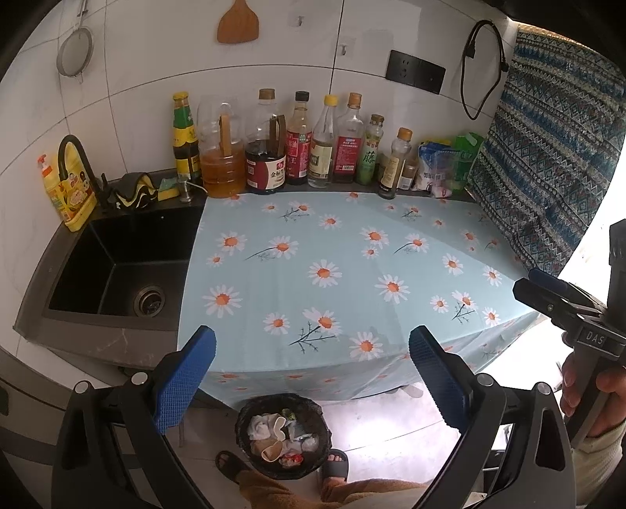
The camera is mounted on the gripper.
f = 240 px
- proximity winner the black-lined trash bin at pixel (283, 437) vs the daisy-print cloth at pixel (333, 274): The daisy-print cloth.
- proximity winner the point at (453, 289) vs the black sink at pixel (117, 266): The point at (453, 289).
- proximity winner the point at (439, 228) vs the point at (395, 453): The point at (439, 228).
